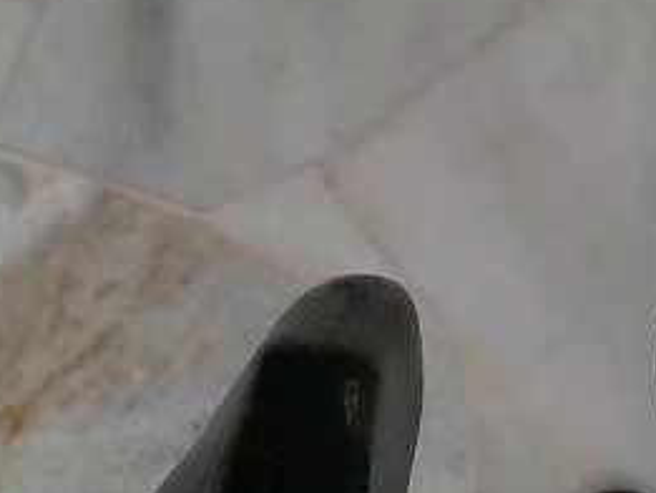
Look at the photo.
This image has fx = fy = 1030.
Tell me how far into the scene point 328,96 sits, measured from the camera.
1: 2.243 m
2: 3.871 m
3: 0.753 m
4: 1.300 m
3
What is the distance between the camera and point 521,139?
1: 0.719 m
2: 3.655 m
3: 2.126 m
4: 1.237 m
1
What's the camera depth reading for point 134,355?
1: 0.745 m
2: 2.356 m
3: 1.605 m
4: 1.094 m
1
